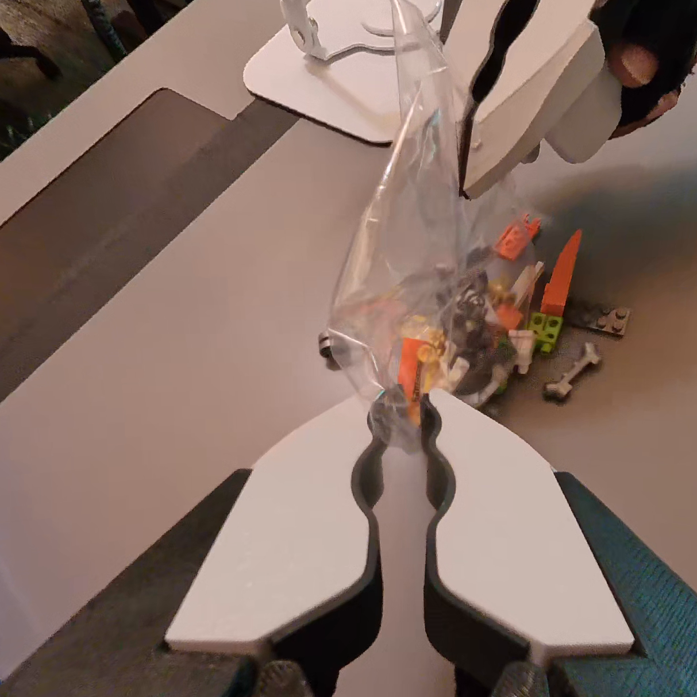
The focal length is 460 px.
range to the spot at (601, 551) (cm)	6.7
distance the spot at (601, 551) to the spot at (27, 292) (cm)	40.1
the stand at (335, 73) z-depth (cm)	38.8
